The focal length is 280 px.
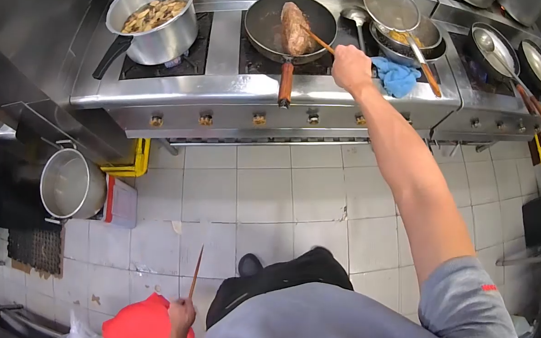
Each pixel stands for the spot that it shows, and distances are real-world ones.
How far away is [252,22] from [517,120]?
4.334 ft

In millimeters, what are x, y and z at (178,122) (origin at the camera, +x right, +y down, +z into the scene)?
(-430, -214, 1249)

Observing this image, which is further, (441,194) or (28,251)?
(28,251)

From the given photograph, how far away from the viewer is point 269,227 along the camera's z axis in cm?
144.4

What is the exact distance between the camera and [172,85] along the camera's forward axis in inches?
37.68

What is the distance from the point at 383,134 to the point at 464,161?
156.1 cm

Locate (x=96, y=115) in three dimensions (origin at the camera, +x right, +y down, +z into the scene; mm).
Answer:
(-732, -214, 1005)

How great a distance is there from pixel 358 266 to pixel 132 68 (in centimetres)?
134.5

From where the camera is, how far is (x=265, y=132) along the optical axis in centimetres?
141.3

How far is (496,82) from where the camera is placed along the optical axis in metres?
0.825

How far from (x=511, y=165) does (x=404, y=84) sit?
1570 mm

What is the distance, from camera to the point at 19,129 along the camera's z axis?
1010 mm

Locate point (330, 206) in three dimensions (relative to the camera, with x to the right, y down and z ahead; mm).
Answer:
(322, 204, 1490)

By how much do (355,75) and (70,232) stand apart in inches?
64.86

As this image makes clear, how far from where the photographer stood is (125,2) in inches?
26.38

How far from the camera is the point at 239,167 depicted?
1.518 meters

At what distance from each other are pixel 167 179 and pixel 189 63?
0.857 metres

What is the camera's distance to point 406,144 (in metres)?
0.364

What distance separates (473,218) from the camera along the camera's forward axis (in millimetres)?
1447
